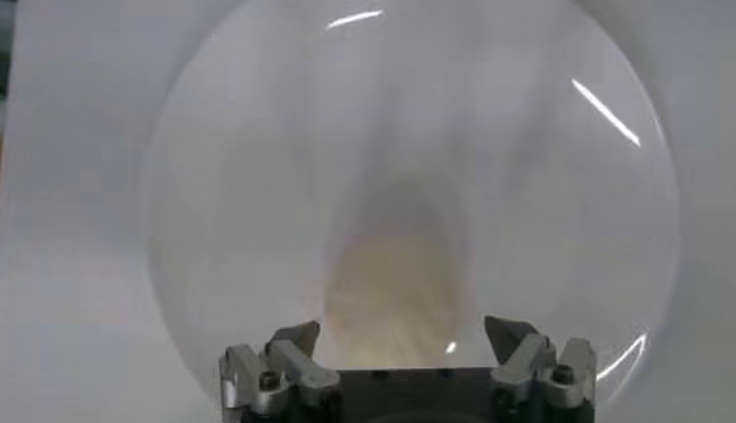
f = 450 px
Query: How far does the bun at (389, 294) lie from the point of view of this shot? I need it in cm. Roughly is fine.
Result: The bun at (389, 294) sits about 28 cm away.
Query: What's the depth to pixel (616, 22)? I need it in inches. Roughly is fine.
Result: It's about 12 in away.
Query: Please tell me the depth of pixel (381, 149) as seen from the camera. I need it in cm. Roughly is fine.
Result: Roughly 28 cm.
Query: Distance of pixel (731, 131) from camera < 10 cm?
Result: nope
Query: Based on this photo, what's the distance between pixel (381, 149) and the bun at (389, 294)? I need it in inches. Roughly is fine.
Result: ~4 in
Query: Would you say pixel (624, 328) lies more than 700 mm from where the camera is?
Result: nope
